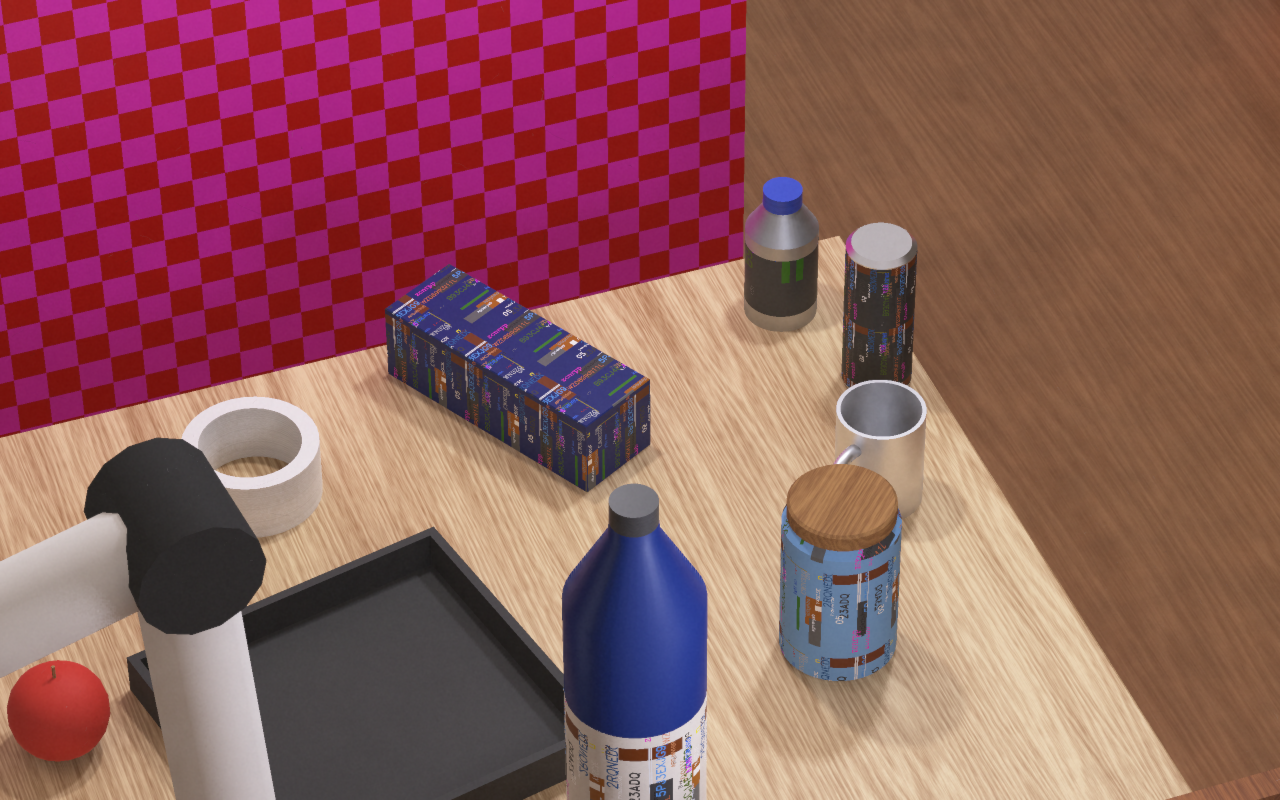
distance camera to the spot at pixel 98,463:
3.34m
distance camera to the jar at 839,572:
3.09m
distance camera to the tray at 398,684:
3.16m
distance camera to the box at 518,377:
3.31m
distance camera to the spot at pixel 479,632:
3.20m
